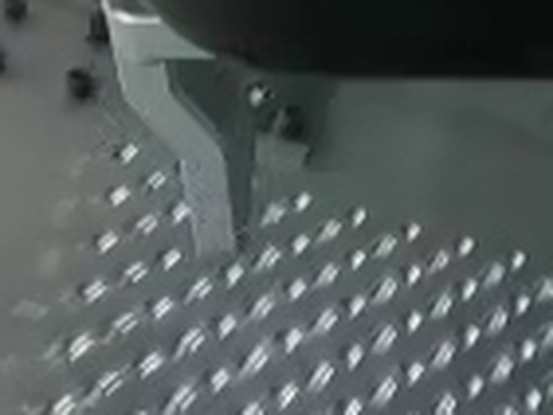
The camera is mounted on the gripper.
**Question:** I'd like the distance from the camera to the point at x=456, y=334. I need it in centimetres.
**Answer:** 38.1 centimetres

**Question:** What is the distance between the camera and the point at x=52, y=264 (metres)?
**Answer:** 0.353 metres

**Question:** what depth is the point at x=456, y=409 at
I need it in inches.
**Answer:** 14.2 inches

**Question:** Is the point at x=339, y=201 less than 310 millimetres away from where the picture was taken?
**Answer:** no

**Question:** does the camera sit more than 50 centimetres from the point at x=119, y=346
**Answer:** no

